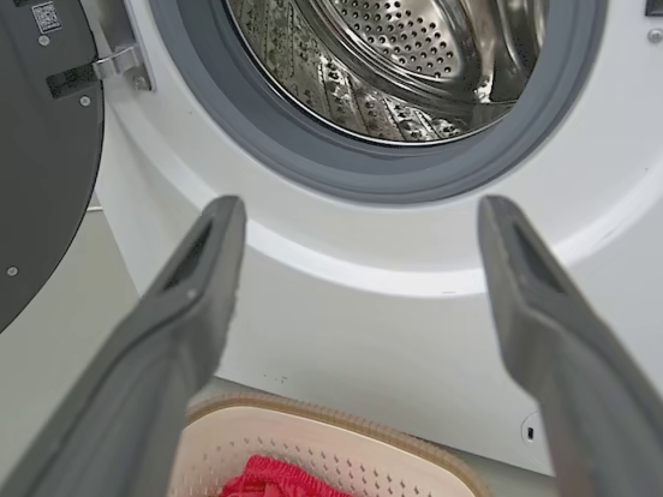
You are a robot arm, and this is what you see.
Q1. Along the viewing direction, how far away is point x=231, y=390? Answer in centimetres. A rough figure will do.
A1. 75 centimetres.

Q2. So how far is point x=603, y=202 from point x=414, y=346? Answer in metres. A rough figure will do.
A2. 0.23 metres.

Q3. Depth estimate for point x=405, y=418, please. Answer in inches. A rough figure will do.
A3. 25 inches.

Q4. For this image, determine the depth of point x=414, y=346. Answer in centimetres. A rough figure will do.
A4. 56 centimetres.

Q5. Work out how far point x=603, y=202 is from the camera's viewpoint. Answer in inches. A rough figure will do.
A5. 16 inches.

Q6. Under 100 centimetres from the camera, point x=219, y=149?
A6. Yes.

